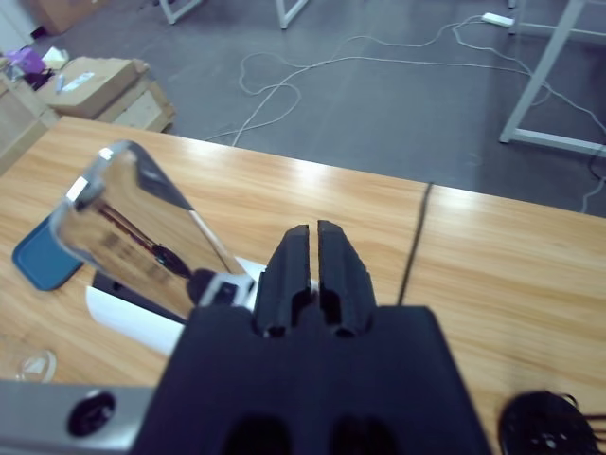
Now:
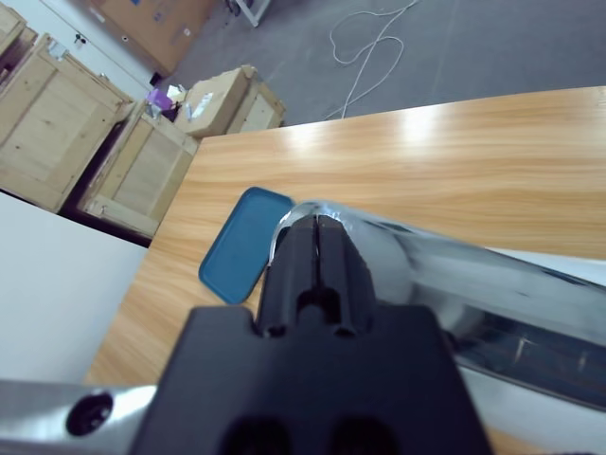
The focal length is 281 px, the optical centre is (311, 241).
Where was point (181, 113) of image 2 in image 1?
[50, 82]
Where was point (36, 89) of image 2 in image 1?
out of view
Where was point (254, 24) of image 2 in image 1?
[170, 21]
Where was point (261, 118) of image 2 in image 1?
[145, 114]
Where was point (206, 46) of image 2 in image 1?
[111, 21]
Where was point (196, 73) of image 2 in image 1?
[89, 44]
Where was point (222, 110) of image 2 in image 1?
[98, 93]
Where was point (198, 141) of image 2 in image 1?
[59, 117]
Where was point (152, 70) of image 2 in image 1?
[38, 23]
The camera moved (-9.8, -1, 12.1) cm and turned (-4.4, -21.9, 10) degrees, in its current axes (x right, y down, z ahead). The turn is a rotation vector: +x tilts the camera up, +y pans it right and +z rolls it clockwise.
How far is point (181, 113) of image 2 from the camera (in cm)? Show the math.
Match in image 1: (50, 82)
Lens distortion: too large to triangulate
Depth by eye ~ 133.2 cm
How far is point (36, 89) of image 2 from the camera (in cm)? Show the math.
Match in image 1: out of view, so can't triangulate
Depth by eye ~ 68.7 cm
